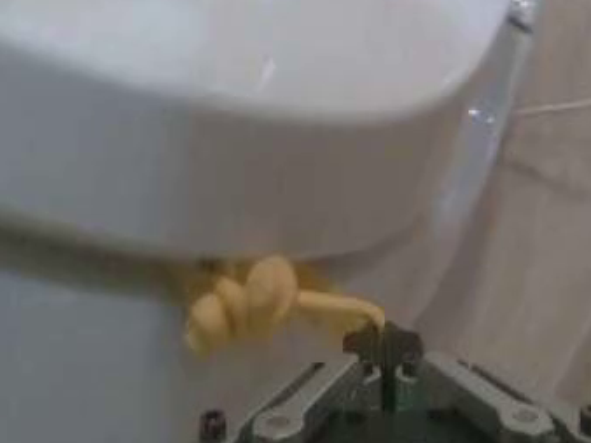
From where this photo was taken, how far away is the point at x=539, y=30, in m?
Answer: 0.688
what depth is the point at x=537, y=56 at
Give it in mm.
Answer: 693
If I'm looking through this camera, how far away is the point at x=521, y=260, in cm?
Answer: 71.7
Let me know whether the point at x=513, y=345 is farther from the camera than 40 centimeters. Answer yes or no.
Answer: yes
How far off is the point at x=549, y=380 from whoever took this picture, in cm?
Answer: 72.7
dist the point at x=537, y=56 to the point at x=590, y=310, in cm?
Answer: 25.7
